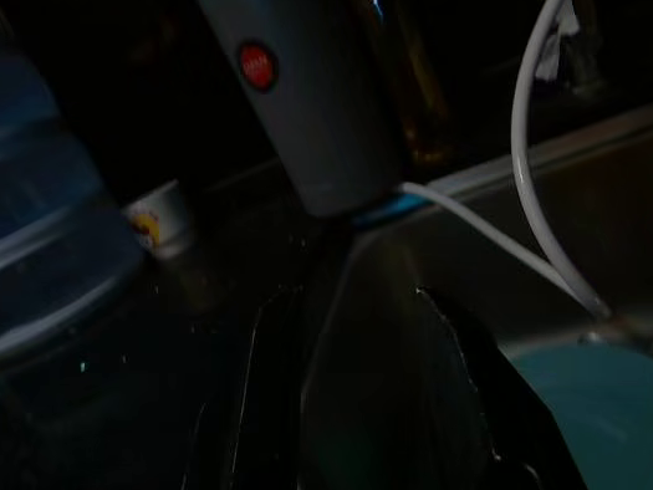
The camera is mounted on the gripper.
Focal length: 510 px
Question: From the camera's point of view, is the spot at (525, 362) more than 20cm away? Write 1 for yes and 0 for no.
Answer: 1

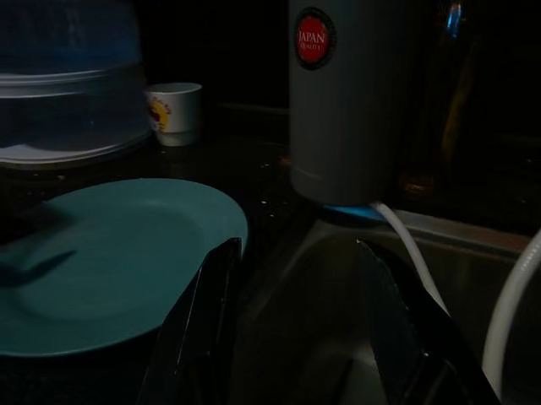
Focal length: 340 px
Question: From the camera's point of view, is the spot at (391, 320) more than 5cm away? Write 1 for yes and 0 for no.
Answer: 1

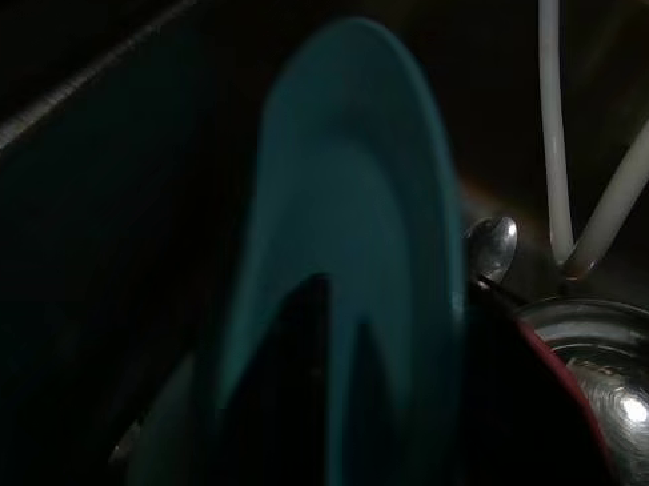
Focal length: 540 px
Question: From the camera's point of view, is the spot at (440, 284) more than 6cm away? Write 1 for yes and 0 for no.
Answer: 1

